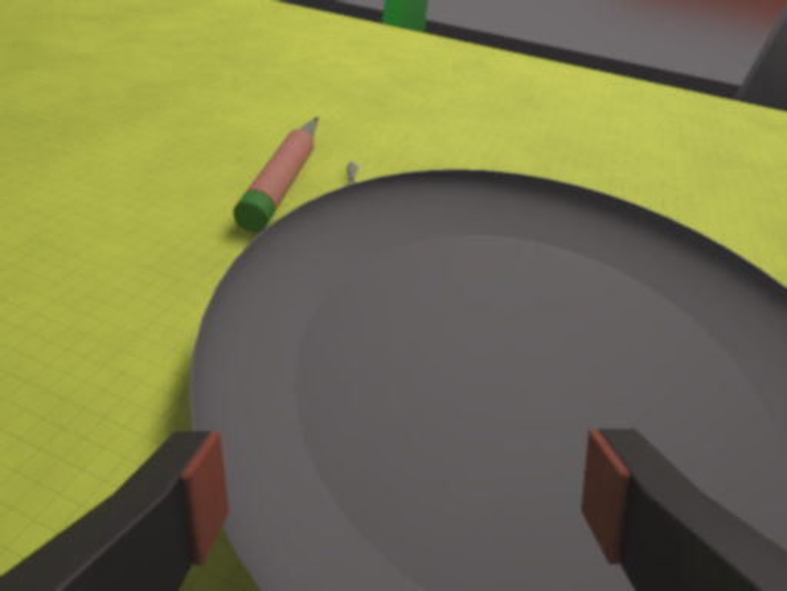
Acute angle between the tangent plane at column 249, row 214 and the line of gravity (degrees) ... 1
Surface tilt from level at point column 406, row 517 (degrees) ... 0
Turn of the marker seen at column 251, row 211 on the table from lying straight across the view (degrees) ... 82
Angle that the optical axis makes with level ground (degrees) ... 42
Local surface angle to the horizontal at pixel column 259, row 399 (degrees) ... 25
